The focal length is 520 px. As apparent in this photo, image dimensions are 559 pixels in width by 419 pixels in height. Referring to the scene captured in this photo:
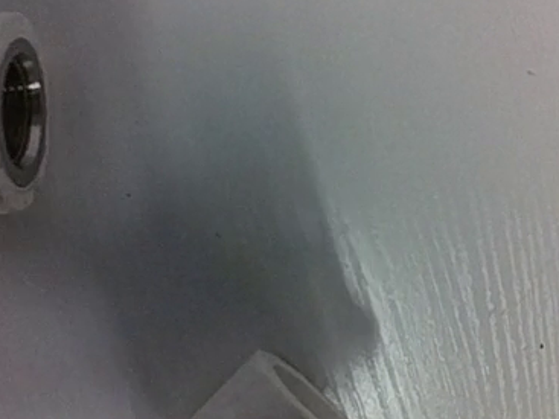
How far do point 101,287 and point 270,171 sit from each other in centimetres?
4.7

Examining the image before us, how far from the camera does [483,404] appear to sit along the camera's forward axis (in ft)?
0.431

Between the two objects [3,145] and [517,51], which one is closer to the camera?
[3,145]

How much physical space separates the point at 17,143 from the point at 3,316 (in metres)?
0.045

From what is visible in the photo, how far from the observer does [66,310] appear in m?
0.113

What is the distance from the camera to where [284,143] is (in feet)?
0.380

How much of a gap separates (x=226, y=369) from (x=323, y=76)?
7.2cm

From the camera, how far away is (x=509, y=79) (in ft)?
0.398

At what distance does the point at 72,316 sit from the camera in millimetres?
113

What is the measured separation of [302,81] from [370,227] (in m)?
0.037

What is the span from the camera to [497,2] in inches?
4.67

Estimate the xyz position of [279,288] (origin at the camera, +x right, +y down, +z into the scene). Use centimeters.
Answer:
(0.0, 1.8, 11.9)

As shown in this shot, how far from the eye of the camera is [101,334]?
0.377 ft

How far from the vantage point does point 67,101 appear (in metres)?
0.108

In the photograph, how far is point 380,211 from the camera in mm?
121

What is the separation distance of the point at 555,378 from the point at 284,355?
0.083m

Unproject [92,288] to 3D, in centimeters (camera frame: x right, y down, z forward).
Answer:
(-4.3, 1.8, 11.3)

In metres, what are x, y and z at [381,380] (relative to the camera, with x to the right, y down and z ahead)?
(0.026, 0.044, 0.126)

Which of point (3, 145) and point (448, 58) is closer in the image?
point (3, 145)

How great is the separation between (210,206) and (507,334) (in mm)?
86
